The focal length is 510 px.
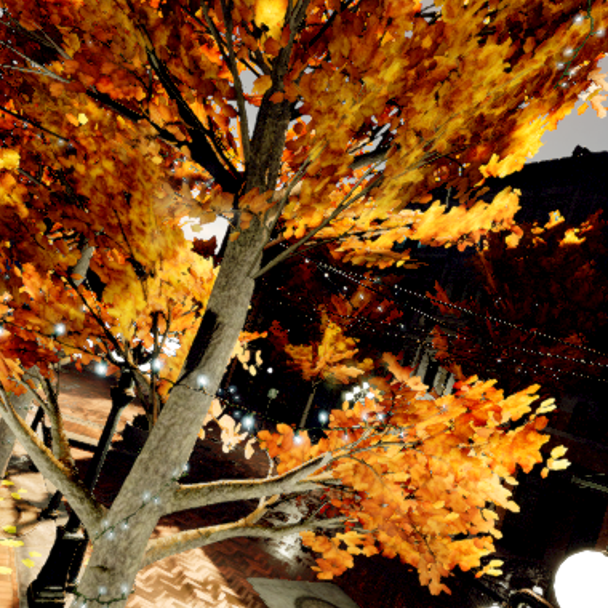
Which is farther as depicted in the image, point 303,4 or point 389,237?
point 389,237

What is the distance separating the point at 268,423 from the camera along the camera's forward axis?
26560 mm

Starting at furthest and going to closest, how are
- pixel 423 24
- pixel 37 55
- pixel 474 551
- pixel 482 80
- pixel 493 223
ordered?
pixel 493 223 → pixel 37 55 → pixel 474 551 → pixel 482 80 → pixel 423 24

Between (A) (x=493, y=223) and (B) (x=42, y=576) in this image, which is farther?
(A) (x=493, y=223)

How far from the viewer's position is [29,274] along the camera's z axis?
3.81 meters

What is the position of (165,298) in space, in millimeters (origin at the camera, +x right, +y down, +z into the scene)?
(-1062, -38, 3880)

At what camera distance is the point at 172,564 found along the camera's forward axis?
825 centimetres

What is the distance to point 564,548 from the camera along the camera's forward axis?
20.8m

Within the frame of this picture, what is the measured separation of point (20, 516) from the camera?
766 centimetres

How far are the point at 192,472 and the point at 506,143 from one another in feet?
40.9

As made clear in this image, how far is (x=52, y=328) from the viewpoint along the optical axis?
296 centimetres

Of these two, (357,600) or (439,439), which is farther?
(357,600)

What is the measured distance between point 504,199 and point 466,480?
6.97 ft

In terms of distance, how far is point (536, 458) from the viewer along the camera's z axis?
2955mm

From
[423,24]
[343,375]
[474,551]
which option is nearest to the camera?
[423,24]

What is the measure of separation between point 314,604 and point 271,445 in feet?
20.3

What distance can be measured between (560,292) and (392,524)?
40.8 feet

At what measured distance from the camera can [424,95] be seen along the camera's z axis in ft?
8.75

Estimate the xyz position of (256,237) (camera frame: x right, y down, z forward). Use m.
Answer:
(-0.31, -0.42, 3.29)

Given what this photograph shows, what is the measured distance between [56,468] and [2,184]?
1.73 metres

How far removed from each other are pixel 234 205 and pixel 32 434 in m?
1.85

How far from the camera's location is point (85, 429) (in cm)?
1360

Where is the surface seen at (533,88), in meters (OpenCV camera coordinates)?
(1.33, -1.25, 3.04)
